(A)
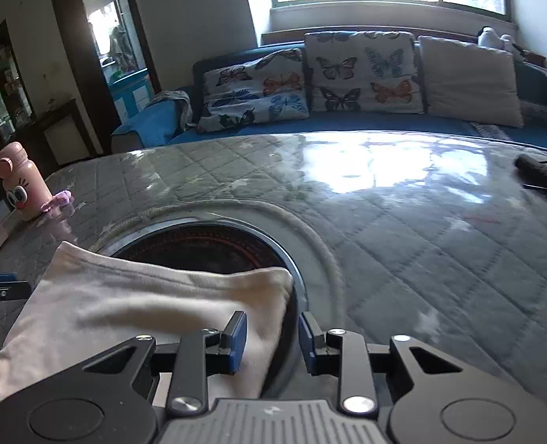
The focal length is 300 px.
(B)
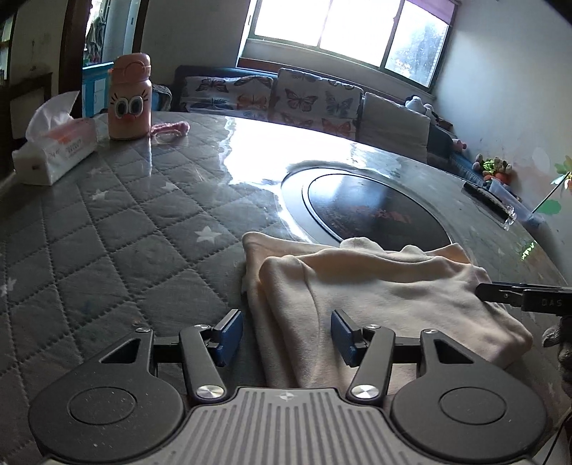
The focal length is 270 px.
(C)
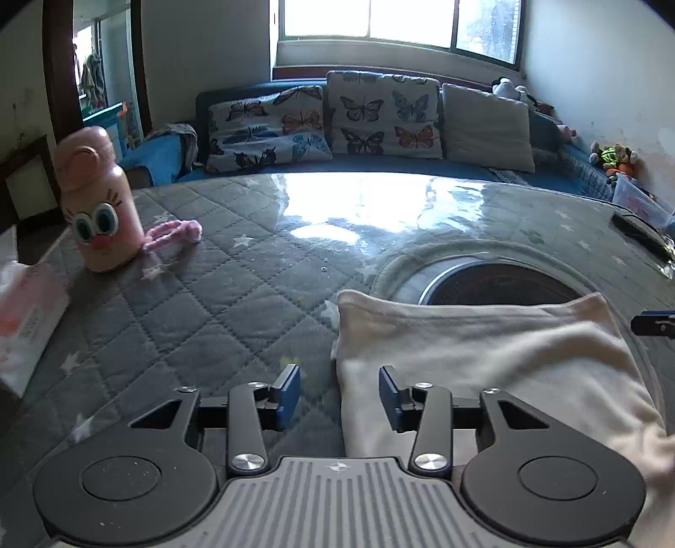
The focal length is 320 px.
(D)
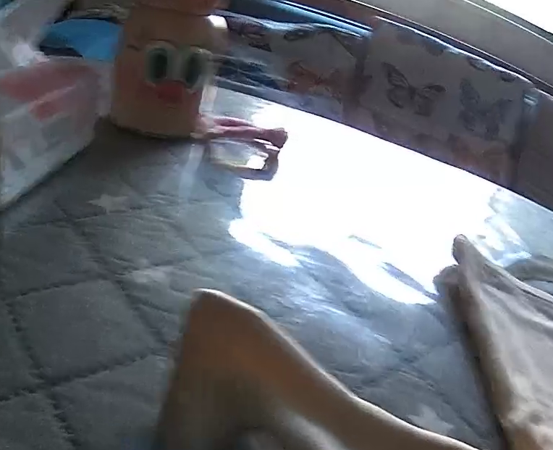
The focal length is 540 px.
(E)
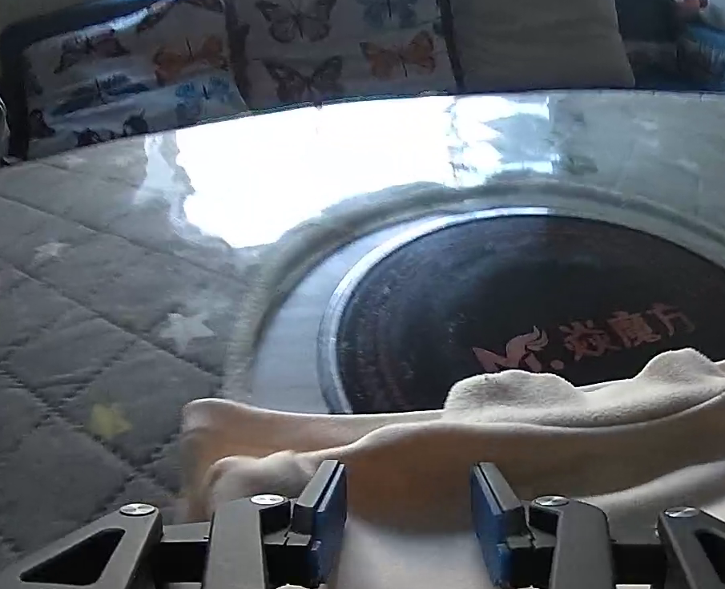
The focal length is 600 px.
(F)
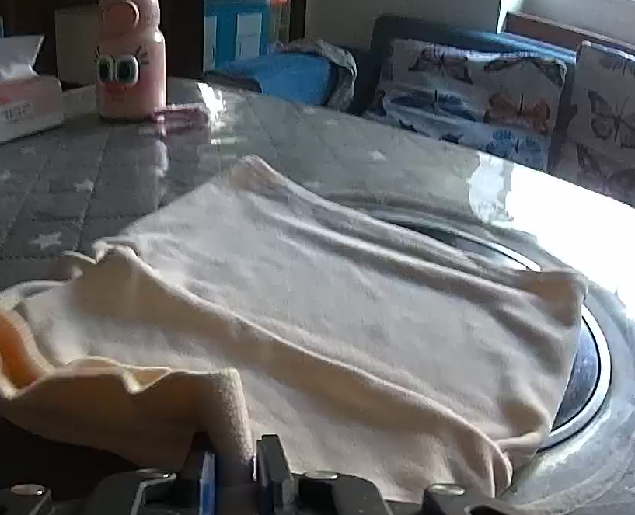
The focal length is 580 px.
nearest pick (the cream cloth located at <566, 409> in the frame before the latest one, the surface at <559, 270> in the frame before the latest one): The cream cloth located at <566, 409> in the frame before the latest one.
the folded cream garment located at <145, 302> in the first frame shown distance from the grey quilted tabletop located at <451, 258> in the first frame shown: 0.8 ft.
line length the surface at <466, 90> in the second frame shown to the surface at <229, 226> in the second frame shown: 9.5 ft.
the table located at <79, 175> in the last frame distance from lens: 1.5 ft.
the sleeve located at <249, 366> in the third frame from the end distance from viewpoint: 0.5 ft.
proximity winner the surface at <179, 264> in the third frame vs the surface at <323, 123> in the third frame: The surface at <179, 264> in the third frame.
